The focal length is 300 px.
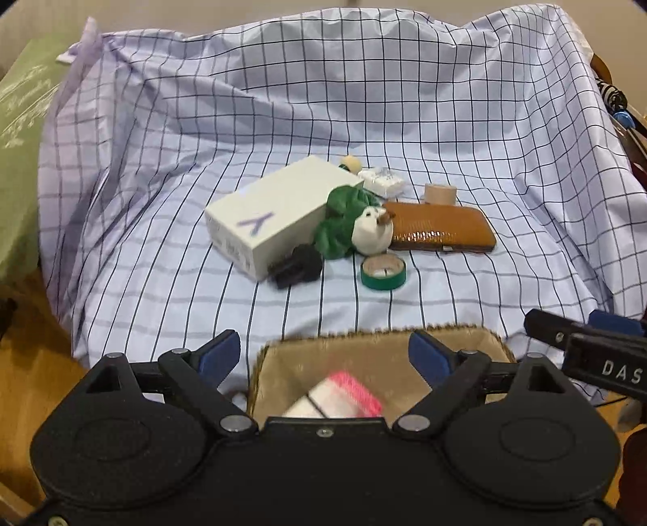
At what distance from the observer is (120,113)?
1.133ft

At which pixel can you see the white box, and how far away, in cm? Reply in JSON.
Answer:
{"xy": [275, 215], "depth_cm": 31.2}

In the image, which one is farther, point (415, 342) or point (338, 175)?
point (338, 175)

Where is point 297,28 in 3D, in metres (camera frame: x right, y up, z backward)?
(-0.049, 0.396, -0.389)

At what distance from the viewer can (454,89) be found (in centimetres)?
45.0

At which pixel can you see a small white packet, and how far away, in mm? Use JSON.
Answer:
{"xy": [382, 180], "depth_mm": 416}

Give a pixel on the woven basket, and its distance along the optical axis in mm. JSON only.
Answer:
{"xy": [457, 336], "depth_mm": 269}

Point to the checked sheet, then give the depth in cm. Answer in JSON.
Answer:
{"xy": [404, 113], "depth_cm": 49.3}

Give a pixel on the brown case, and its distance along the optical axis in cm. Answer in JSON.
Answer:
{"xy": [441, 233], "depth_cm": 35.6}

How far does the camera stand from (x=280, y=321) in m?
0.281

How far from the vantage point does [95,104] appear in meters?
0.299

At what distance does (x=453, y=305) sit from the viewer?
0.292 metres

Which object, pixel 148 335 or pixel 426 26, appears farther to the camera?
pixel 426 26

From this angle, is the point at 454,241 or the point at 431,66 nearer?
the point at 454,241

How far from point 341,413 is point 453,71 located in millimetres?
561

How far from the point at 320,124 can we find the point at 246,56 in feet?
0.592

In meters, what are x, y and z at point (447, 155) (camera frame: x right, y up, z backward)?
(0.226, 0.205, -0.510)

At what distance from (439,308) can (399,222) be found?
12.5 cm

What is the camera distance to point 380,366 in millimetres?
278

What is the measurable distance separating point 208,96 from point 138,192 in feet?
0.664

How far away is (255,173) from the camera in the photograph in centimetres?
46.3

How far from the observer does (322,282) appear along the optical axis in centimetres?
31.9

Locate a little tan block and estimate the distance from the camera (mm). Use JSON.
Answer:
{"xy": [439, 194], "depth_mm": 397}
